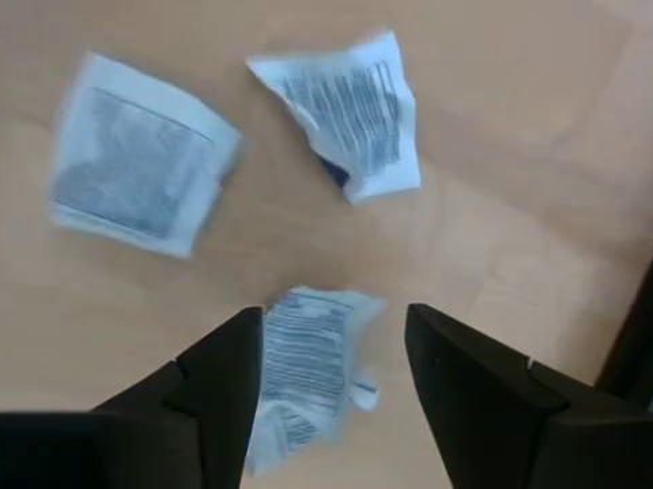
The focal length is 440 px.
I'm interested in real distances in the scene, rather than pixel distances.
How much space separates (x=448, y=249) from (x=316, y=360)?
6.0 cm

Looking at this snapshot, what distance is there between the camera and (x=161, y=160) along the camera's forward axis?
0.123m

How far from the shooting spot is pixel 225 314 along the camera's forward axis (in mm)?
142

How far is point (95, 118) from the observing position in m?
0.119

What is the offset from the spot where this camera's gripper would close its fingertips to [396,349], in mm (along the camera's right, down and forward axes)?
(24, 19, 51)

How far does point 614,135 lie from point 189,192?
0.149 m

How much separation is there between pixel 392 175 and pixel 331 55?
4.2 centimetres

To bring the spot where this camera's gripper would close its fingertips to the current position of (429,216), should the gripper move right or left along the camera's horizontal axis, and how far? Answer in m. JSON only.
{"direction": "right", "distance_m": 0.034}

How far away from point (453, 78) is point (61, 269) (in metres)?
0.137

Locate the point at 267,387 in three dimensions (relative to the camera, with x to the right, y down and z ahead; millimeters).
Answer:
(-19, 46, 139)

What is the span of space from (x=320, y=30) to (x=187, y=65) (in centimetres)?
4.1

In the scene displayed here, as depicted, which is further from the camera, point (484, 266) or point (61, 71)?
point (484, 266)

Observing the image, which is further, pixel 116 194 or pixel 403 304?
pixel 403 304

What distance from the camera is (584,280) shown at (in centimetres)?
17.4

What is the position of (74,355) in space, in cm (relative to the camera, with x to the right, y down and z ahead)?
(-8.1, 3.6, 13.3)

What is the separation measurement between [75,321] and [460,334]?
11.4cm

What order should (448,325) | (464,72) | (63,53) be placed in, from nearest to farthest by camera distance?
1. (448,325)
2. (63,53)
3. (464,72)

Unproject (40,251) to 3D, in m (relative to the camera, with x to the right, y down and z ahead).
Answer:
(-0.086, 0.002, 0.124)

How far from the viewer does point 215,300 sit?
141 millimetres

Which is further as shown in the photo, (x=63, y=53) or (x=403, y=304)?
(x=403, y=304)

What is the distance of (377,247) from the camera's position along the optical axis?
0.494 ft

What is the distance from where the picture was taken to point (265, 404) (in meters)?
0.139

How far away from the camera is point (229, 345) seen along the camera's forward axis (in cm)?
7.8

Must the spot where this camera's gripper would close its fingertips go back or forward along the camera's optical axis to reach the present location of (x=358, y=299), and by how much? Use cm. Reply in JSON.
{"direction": "forward", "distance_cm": 3.8}

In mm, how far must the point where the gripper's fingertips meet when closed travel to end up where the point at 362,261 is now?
44

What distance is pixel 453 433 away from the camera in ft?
0.272

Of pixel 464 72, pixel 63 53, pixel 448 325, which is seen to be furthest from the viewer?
pixel 464 72
